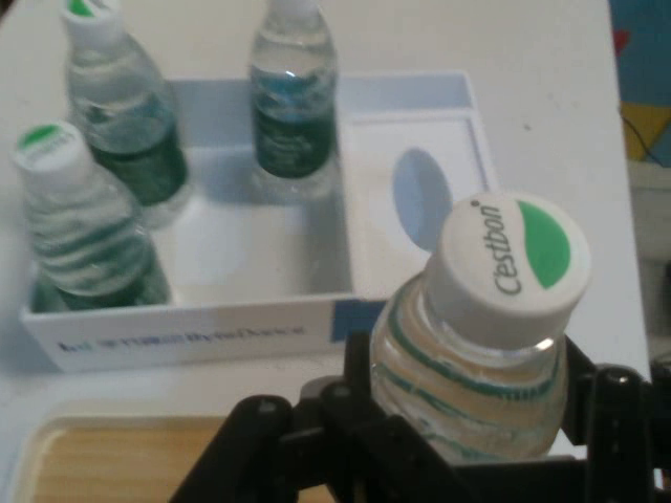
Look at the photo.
Give a pixel on any cap, and its distance along the optical axis in m. (510, 256), 0.140 meters
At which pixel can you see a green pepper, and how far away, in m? not in frame
